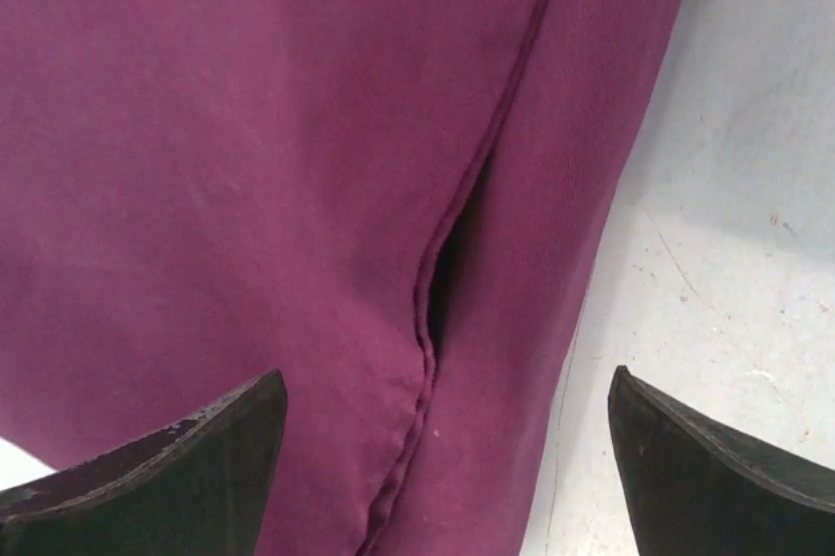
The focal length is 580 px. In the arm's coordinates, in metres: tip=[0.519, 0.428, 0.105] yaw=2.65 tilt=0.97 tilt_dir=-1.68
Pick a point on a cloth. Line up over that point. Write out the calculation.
Cloth: pixel (189, 174)
Spot straight below the gripper: (453, 384)
Error right in the picture ≈ -0.120 m
Error up in the picture ≈ 0.071 m
Picture right, in the arm's axes = (cos(yaw), sin(yaw)) = (cos(2.65), sin(2.65)) = (-0.882, 0.472)
Picture up, in the arm's axes = (-sin(yaw), cos(yaw)) = (-0.472, -0.882)
Move = error right * picture right + error up * picture up = -0.120 * (-0.882, 0.472) + 0.071 * (-0.472, -0.882) = (0.072, -0.119) m
Goal = tip + move = (0.519, 0.428) + (0.072, -0.119) = (0.591, 0.309) m
Distance to move = sqrt(0.072^2 + (-0.119)^2) = 0.139 m
Already lined up (within 0.02 m)? 0.139 >= 0.02, so no
